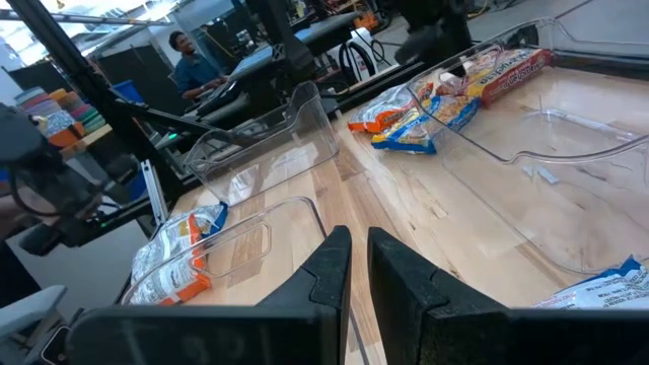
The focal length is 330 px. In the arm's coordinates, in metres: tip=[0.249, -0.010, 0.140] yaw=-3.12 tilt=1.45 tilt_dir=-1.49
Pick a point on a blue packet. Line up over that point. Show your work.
Blue packet: pixel (608, 289)
Where the gripper would land: below the picture
Offset right in the picture ≈ 0.084 m
Offset up in the picture ≈ 0.017 m
Picture right, in the arm's axes = (cos(yaw), sin(yaw)) = (cos(-3.12), sin(-3.12)) = (-1.000, -0.022)
Picture up, in the arm's axes = (-sin(yaw), cos(yaw)) = (0.022, -1.000)
Move = offset right * picture right + offset up * picture up = 0.084 * (-1.000, -0.022) + 0.017 * (0.022, -1.000) = (-0.084, -0.019) m
New position = tip + move = (0.249, -0.010) + (-0.084, -0.019) = (0.165, -0.029) m
Distance to move = sqrt((-0.084)^2 + (-0.019)^2) = 0.086 m
Already lined up (within 0.02 m)? 0.086 >= 0.02, so no
